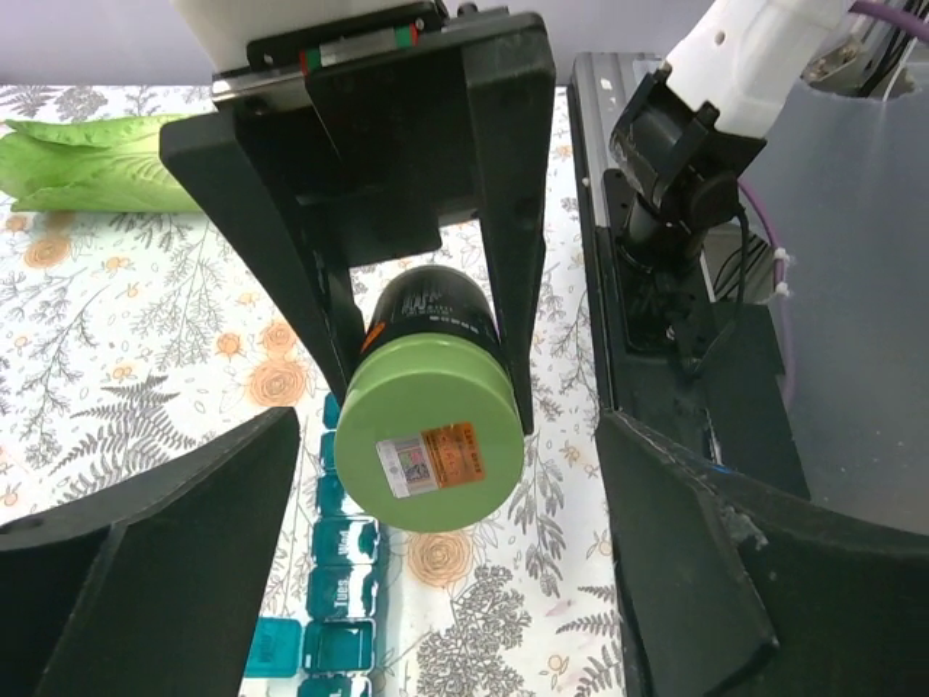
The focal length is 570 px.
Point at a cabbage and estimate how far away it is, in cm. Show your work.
Location: (95, 166)
Endpoints: (96, 120), (99, 210)
Span in pixels = sqrt((99 - 96)^2 + (210 - 120)^2) = 90 px
Real span ≈ 7.3 cm
Depth = focal length * real span / span in pixels = 570 * 7.3 / 90 = 46.2 cm
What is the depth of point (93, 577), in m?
0.067
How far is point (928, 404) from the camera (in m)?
0.399
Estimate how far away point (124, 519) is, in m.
0.077
